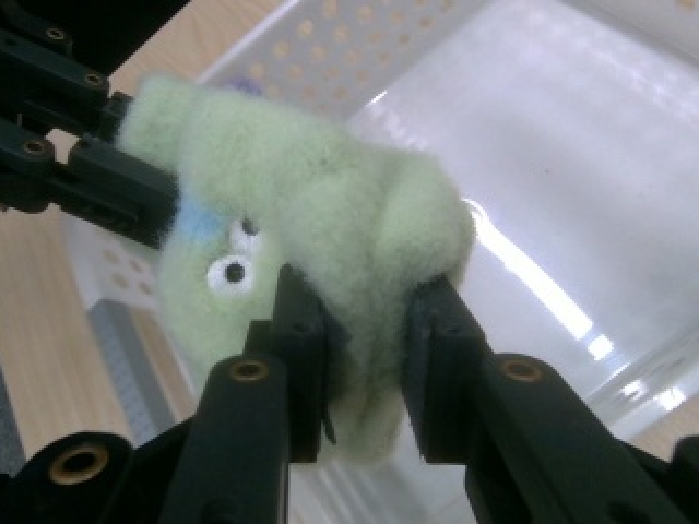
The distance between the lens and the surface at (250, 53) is 225 mm.
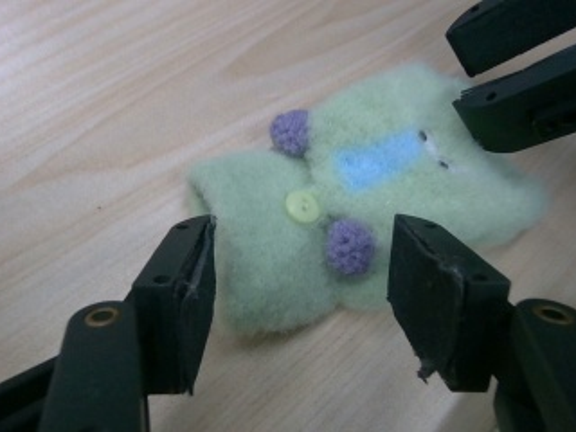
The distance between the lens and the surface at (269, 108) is 153 mm.
